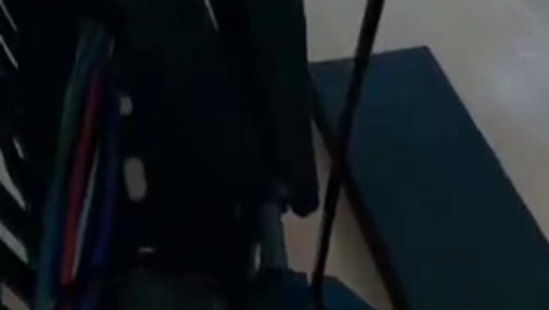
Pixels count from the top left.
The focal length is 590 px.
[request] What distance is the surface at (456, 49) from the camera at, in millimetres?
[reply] around 201 millimetres
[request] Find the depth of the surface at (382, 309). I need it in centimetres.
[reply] around 14.5 centimetres
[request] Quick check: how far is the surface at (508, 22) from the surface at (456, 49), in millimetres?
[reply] around 26 millimetres
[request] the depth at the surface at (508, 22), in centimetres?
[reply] around 21.2 centimetres
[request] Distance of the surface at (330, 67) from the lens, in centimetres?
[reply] around 19.1 centimetres
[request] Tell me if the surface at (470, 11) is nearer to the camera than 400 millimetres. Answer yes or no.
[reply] yes
